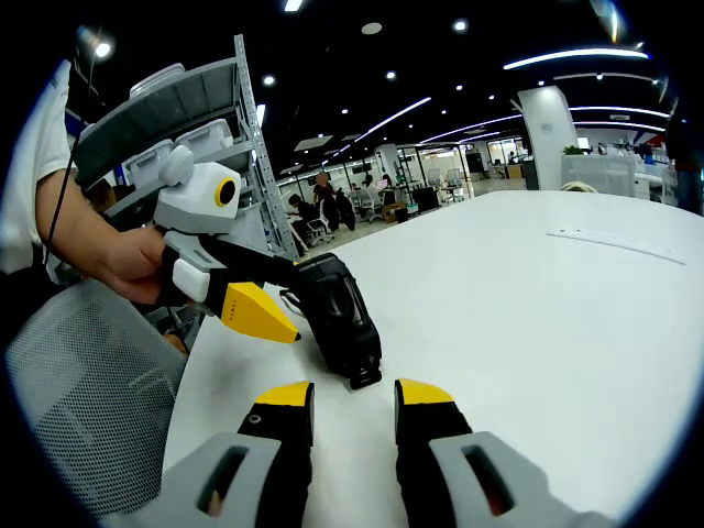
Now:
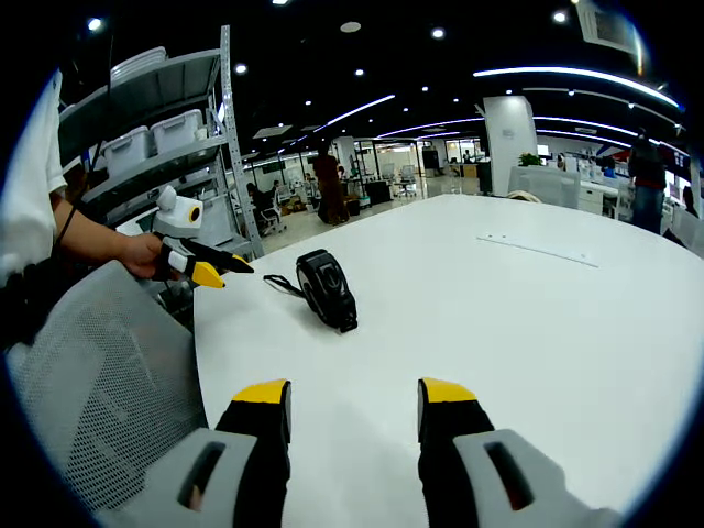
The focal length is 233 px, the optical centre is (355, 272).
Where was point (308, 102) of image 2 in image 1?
[345, 111]
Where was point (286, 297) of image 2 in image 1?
[299, 323]
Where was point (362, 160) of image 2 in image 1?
[407, 167]
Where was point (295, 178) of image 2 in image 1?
[341, 189]
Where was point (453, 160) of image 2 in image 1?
[497, 161]
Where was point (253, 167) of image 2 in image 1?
[298, 180]
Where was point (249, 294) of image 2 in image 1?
hidden
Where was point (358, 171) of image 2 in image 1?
[403, 178]
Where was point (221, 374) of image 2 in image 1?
[191, 419]
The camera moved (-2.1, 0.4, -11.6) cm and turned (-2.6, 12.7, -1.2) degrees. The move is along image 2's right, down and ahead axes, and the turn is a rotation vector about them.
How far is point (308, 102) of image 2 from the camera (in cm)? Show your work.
Match in image 1: (345, 111)
Lens distortion: too large to triangulate
Depth: about 374.3 cm
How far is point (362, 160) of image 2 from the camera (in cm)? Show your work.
Match in image 1: (407, 167)
Lens distortion: too large to triangulate
Depth: about 529.7 cm
